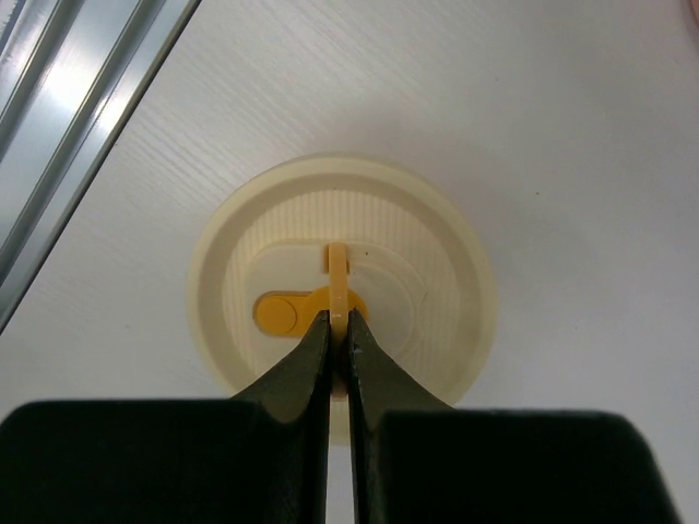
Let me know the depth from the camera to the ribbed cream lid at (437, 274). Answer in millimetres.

154 millimetres

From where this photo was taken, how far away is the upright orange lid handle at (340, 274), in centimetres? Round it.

15 centimetres

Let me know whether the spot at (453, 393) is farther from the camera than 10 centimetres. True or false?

true

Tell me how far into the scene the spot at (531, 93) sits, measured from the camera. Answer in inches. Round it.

8 inches

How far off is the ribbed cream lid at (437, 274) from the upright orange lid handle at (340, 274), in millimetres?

35 millimetres

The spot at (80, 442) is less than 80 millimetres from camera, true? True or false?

true

